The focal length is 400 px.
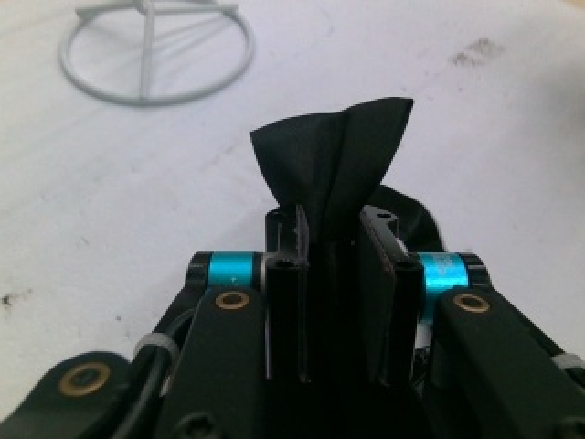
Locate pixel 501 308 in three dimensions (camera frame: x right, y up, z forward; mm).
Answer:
(36, -15, 68)

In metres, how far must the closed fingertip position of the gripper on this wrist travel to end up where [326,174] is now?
0.03

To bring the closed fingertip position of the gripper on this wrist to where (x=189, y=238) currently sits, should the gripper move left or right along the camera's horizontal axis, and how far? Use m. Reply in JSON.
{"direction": "left", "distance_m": 0.062}

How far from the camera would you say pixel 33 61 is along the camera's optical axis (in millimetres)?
271

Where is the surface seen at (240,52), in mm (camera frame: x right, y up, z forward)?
(-38, 123, 291)

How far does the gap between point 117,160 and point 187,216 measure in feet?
0.19

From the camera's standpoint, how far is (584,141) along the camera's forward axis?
26.4 cm

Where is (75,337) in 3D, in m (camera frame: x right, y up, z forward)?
(-0.095, -0.052, 0.172)

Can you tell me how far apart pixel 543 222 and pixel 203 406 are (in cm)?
23.5

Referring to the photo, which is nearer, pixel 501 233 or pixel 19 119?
pixel 501 233

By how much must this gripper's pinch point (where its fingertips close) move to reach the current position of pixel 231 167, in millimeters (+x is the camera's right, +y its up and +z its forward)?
(-44, 38, 117)

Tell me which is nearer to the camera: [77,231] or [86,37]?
[77,231]

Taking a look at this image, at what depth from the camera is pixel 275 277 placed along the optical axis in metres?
0.08

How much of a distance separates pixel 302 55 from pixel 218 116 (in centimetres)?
8.8

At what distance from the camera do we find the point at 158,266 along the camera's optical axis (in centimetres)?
19.3

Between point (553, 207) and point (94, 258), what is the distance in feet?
0.83

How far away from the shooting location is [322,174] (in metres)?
0.10

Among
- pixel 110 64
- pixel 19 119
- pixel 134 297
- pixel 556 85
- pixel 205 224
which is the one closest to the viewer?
pixel 134 297

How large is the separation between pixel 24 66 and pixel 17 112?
46mm

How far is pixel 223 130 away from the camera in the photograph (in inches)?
9.70

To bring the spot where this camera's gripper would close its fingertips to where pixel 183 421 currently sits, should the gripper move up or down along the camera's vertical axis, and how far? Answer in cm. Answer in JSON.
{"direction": "down", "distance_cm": 1.6}

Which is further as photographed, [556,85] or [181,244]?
[556,85]

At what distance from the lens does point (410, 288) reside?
7.7 cm

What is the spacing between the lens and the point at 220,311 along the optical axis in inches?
2.64

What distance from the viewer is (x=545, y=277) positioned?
0.20m

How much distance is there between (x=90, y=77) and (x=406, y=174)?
21.8 centimetres

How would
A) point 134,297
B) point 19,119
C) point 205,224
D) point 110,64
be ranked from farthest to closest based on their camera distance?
point 110,64 → point 19,119 → point 205,224 → point 134,297
